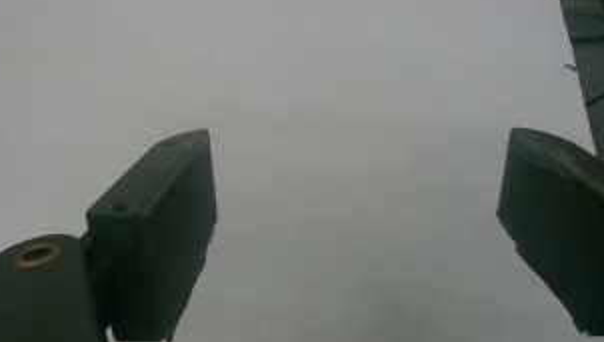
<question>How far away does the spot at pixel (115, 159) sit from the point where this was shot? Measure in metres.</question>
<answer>It's 0.180 meters away.</answer>
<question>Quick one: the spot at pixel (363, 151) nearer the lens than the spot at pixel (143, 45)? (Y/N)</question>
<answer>Y</answer>
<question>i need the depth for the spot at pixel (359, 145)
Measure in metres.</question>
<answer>Roughly 0.178 meters from the viewpoint.</answer>
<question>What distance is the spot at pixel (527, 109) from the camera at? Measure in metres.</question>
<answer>It's about 0.183 meters away.</answer>
